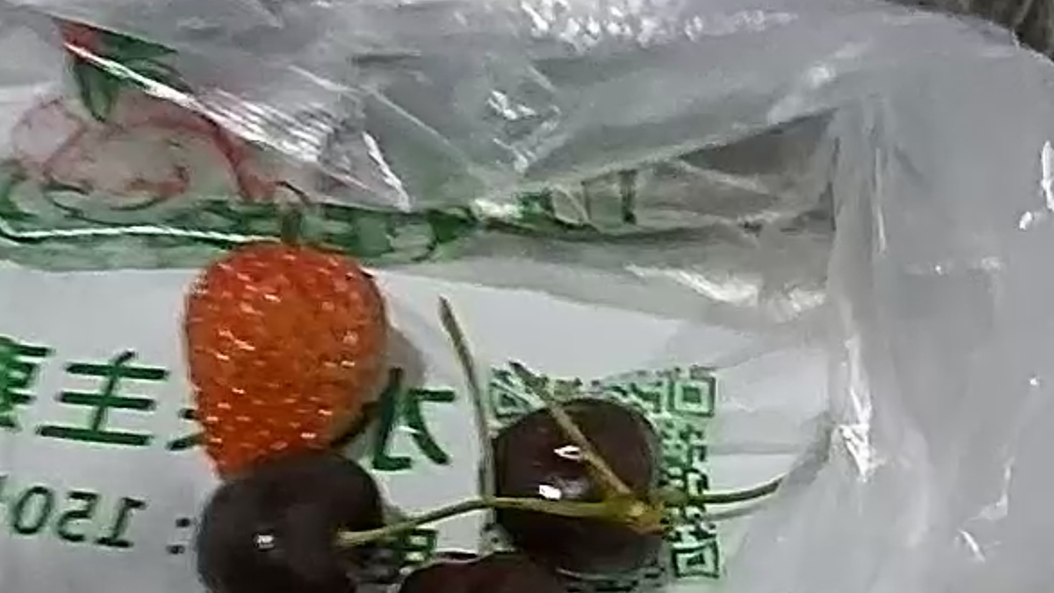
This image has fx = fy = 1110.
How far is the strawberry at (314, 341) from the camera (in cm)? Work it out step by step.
True size ≈ 3.3 cm
Endpoints: (188, 371), (386, 325)
Size in the image = √((386 - 188)² + (371 - 325)²) = 203 px
Depth = focal length · true size / size in the image = 1110 · 3.3 / 203 = 18.0 cm
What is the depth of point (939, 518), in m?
0.13
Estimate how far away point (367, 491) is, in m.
0.16
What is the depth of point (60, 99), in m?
0.21
